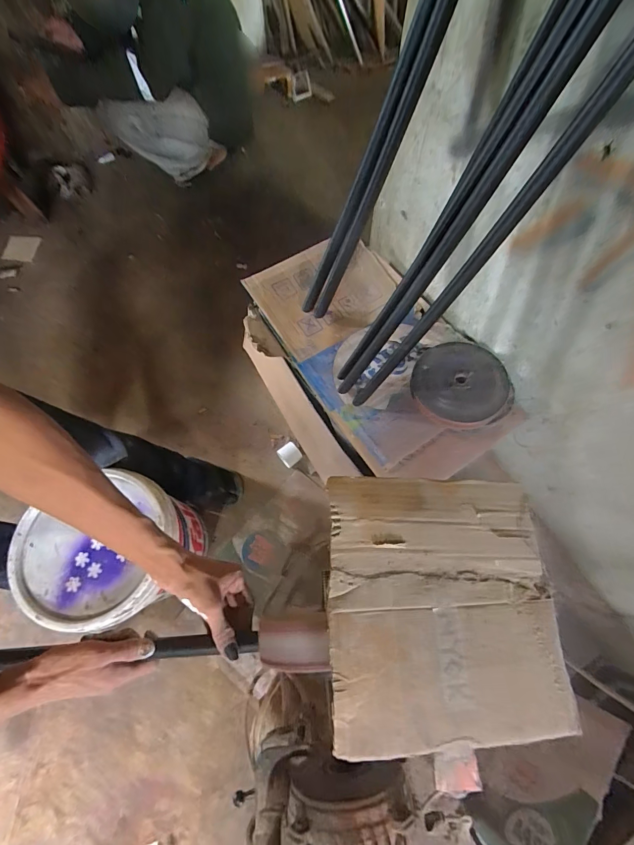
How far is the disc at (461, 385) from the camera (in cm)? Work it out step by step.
Edges: (409, 386), (513, 386)
True size ~ 21.9 cm
Apparent size = 513 - 409 = 104 px
Focal length ~ 360 px
Depth = focal length * true size / apparent size = 360 * 21.9 / 104 = 75.8 cm
